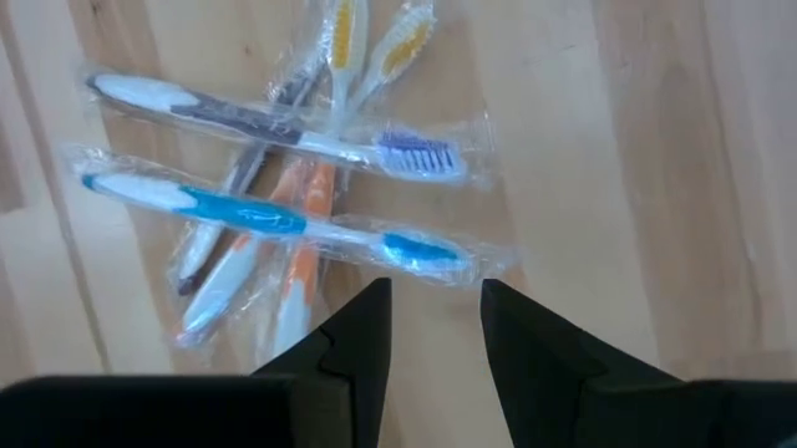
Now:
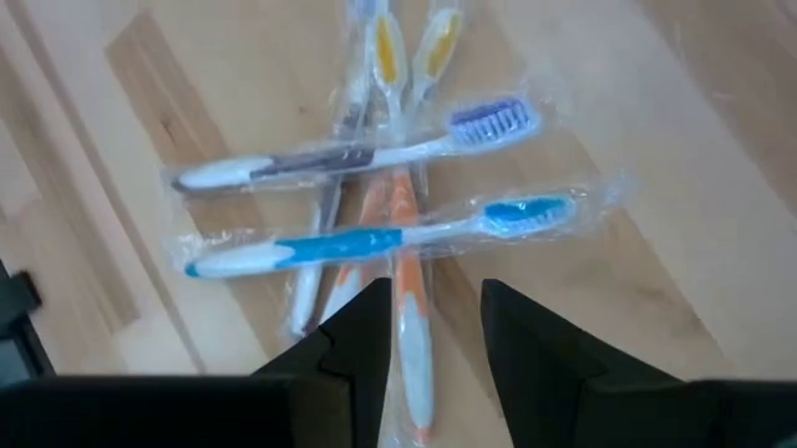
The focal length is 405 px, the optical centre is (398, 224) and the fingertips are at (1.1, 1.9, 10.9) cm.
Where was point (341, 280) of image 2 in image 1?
[238, 247]
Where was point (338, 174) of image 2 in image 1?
[262, 142]
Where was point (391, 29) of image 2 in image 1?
[356, 11]
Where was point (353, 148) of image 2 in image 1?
[282, 123]
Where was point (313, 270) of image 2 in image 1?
[212, 228]
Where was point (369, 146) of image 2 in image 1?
[299, 127]
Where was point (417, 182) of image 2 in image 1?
[339, 176]
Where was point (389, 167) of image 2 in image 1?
[315, 153]
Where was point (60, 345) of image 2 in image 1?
out of view
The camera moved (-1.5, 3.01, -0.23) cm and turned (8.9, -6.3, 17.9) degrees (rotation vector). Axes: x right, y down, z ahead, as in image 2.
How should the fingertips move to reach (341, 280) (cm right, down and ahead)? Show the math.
In image 1: (238, 247)
Lens distortion: small
Without the rotation = (238, 247) rotated by (-8.9, 6.3, -17.9) degrees = (307, 350)
Shift in y = 350 − 280 = 70 px
Pixels from centre = 350 − 224 = 126 px
Depth = (focal length × move down − pixels from centre × move ahead) ÷ shift = (405 × 3.01 − 126 × (-0.23)) ÷ 70 = (1219.05 − (-28.98)) ÷ 70 = 1248.03 ÷ 70 = 17.8 cm
Right of the camera = (x − centre x) × depth ÷ focal length = (341 − 398) × 17.8 ÷ 405 = -2.5 cm
Down from the camera = (y − centre y) × depth ÷ focal length = (280 − 224) × 17.8 ÷ 405 = 2.5 cm
From the fingertips = (right, down, depth) − fingertips = (-2.5, 2.5, 17.8) − (1.1, 1.9, 10.9) = (-3.6, 0.6, 6.9) cm
Between the fingers? no
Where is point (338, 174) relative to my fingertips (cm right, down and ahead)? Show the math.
In image 1: (262, 142)
Lens distortion: small
Without the rotation = (262, 142) rotated by (-8.9, 6.3, -17.9) degrees = (303, 243)
Shift in y = 243 − 174 = 69 px
Pixels from centre = 243 − 224 = 19 px
Depth = (focal length × move down − pixels from centre × move ahead) ÷ shift = (405 × 3.01 − 19 × (-0.23)) ÷ 69 = (1219.05 − (-4.37)) ÷ 69 = 1223.42 ÷ 69 = 17.7 cm
Right of the camera = (x − centre x) × depth ÷ focal length = (338 − 398) × 17.7 ÷ 405 = -2.6 cm
Down from the camera = (y − centre y) × depth ÷ focal length = (174 − 224) × 17.7 ÷ 405 = -2.2 cm
From the fingertips = (right, down, depth) − fingertips = (-2.6, -2.2, 17.7) − (1.1, 1.9, 10.9) = (-3.7, -4.1, 6.8) cm
Between the fingers? no
